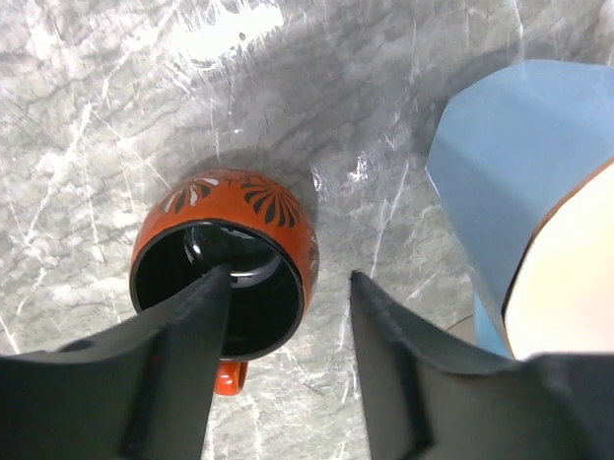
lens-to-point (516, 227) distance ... 9 cm.
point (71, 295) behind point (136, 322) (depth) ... 14 cm.
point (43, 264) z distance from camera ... 22 cm.
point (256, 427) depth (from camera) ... 30 cm.
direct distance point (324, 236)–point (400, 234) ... 4 cm.
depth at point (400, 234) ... 21 cm.
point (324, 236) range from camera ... 21 cm.
